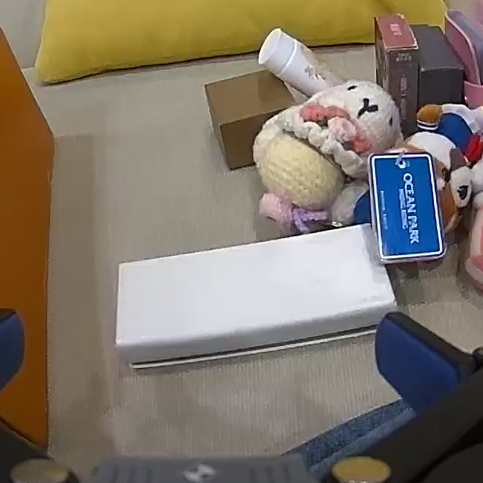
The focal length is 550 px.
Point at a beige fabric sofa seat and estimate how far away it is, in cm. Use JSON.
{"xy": [139, 169], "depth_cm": 43.5}
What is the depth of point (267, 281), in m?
0.304
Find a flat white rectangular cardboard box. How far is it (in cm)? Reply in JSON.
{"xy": [256, 304], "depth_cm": 29.5}
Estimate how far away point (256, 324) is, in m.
0.287
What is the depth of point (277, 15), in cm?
52.0
